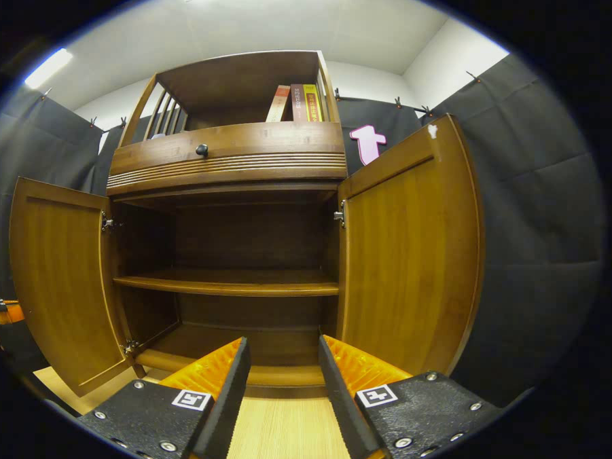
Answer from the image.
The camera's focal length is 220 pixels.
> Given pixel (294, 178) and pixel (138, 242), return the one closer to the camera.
pixel (294, 178)
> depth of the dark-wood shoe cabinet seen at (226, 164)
approx. 38.5 cm
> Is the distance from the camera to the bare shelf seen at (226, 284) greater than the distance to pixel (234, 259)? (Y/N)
N
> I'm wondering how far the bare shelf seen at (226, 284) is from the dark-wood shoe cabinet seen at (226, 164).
approx. 28.7 cm
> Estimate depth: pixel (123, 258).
approx. 40.7 cm
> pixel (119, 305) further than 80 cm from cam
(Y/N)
N
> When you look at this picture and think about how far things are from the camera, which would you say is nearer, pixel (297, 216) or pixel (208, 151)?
pixel (208, 151)
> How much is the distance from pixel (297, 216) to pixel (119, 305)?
approx. 65.0 cm
